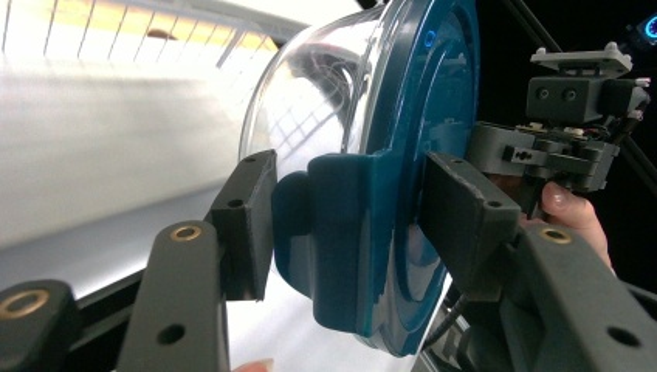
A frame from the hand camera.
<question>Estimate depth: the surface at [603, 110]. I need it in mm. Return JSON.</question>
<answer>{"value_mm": 219}</answer>
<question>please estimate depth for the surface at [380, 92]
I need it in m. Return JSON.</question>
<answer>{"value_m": 0.097}</answer>
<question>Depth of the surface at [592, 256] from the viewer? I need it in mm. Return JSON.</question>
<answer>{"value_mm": 67}</answer>
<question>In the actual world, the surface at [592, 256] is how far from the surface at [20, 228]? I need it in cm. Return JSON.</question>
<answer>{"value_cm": 28.7}</answer>
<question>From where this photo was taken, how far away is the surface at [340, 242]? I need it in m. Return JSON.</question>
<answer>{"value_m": 0.097}</answer>
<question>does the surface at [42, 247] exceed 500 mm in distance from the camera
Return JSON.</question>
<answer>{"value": false}</answer>
